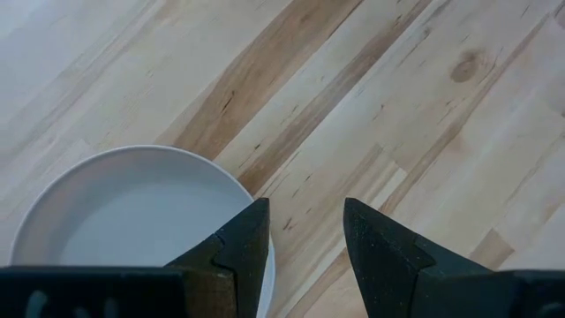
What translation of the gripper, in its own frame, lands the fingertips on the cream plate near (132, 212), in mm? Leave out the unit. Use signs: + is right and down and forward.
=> (-131, 60, 102)
